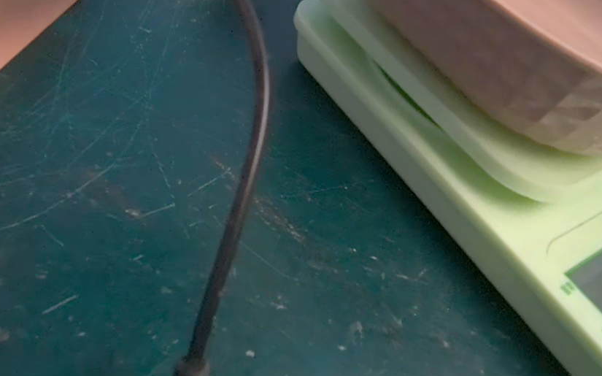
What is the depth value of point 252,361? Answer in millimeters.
123 millimeters
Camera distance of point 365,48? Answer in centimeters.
17.5 centimeters
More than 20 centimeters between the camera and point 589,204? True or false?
False
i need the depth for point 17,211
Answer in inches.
5.0 inches
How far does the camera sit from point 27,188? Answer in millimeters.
132 millimeters
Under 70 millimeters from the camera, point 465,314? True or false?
False
